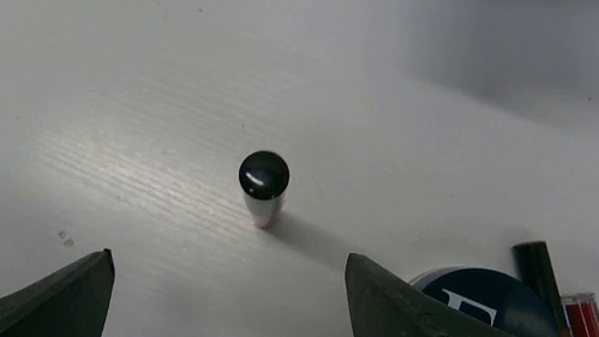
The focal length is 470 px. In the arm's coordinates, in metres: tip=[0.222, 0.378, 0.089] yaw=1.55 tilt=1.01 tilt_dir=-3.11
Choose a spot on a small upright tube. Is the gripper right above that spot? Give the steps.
Small upright tube: at (264, 184)
Going straight down, the gripper lands at: (247, 269)
Offset right in the image ≈ 0.014 m
Offset up in the image ≈ 0.021 m
Image right, in the arm's axes = (cos(yaw), sin(yaw)) = (cos(1.55), sin(1.55)) = (0.021, 1.000)
Image up, in the arm's axes = (-sin(yaw), cos(yaw)) = (-1.000, 0.021)
Move = offset right × image right + offset up × image up = 0.014 × (0.021, 1.000) + 0.021 × (-1.000, 0.021) = (-0.021, 0.014) m
Goal = tip + move = (0.222, 0.378) + (-0.021, 0.014) = (0.201, 0.392) m
Distance to move = √((-0.021)² + 0.014²) = 0.025 m
Lined up (within 0.02 m)? 0.025 ≥ 0.02, so no
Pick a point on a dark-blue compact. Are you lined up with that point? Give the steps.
Dark-blue compact: at (483, 298)
Going straight down, the gripper lands at: (247, 269)
Offset right in the image ≈ 0.098 m
Offset up in the image ≈ -0.012 m
Image right, in the arm's axes = (cos(yaw), sin(yaw)) = (cos(1.55), sin(1.55)) = (0.021, 1.000)
Image up, in the arm's axes = (-sin(yaw), cos(yaw)) = (-1.000, 0.021)
Move = offset right × image right + offset up × image up = 0.098 × (0.021, 1.000) + (-0.012) × (-1.000, 0.021) = (0.014, 0.098) m
Goal = tip + move = (0.222, 0.378) + (0.014, 0.098) = (0.236, 0.476) m
Distance to move = √(0.014² + 0.098²) = 0.099 m
Lined up (within 0.02 m)? 0.099 ≥ 0.02, so no
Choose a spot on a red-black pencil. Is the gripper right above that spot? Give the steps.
Red-black pencil: at (582, 324)
Going straight down, the gripper lands at: (247, 269)
Offset right in the image ≈ 0.151 m
Offset up in the image ≈ -0.025 m
Image right, in the arm's axes = (cos(yaw), sin(yaw)) = (cos(1.55), sin(1.55)) = (0.021, 1.000)
Image up, in the arm's axes = (-sin(yaw), cos(yaw)) = (-1.000, 0.021)
Move = offset right × image right + offset up × image up = 0.151 × (0.021, 1.000) + (-0.025) × (-1.000, 0.021) = (0.028, 0.150) m
Goal = tip + move = (0.222, 0.378) + (0.028, 0.150) = (0.250, 0.528) m
Distance to move = √(0.028² + 0.150²) = 0.153 m
Lined up (within 0.02 m)? 0.153 ≥ 0.02, so no
